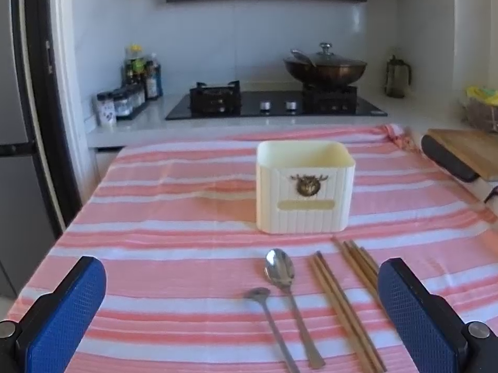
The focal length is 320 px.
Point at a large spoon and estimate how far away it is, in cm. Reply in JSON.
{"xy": [279, 264], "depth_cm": 44.3}
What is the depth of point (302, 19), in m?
1.338
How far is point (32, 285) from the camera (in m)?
0.410
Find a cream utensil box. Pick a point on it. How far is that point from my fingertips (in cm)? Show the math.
Where the fingertips would meet: pixel (239, 252), depth ~ 13.1 cm
Cream utensil box: pixel (302, 179), depth ~ 49.5 cm
Ahead = object depth - fingertip depth = 49.5 - 13.1 = 36.4 cm
Right of the fingertips ~ 9.6 cm
Down from the fingertips ~ -1.7 cm
Straight-line distance = sqrt(ahead**2 + right**2 + down**2) = sqrt(36.4**2 + 9.6**2 + (-1.7)**2) = 37.7 cm
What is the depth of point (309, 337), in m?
0.340
